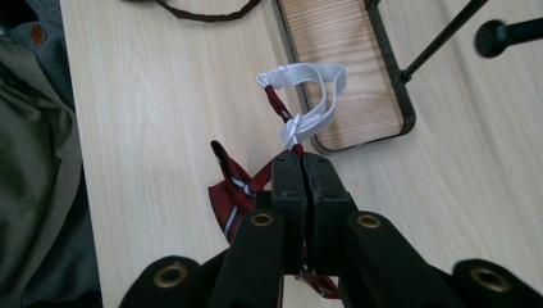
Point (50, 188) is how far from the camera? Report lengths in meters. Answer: 0.333m.
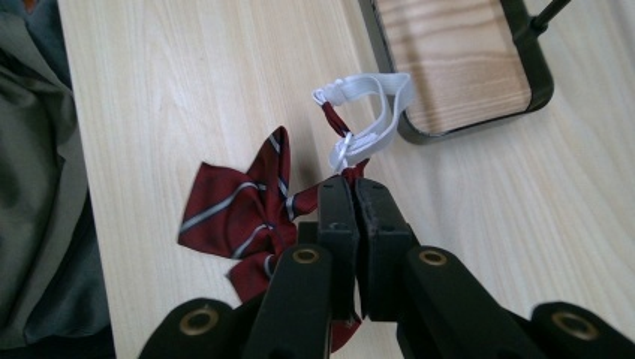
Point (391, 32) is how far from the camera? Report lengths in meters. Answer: 0.235m.
